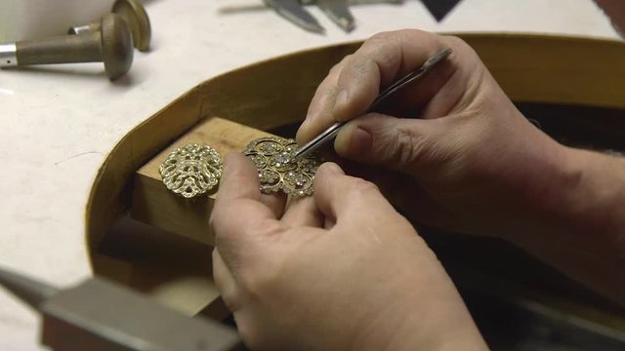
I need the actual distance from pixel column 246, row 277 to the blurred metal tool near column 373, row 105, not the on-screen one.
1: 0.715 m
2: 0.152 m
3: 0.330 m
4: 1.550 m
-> 2
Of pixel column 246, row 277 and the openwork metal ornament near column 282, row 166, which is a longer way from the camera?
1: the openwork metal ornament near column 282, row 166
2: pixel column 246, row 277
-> 1
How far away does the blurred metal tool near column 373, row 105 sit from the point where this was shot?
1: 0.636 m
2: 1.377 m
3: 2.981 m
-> 1
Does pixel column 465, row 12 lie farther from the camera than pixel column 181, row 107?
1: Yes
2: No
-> 1
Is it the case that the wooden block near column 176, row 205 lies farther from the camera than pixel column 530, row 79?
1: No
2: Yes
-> 1
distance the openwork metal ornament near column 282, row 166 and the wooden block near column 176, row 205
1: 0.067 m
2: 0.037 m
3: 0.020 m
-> 1
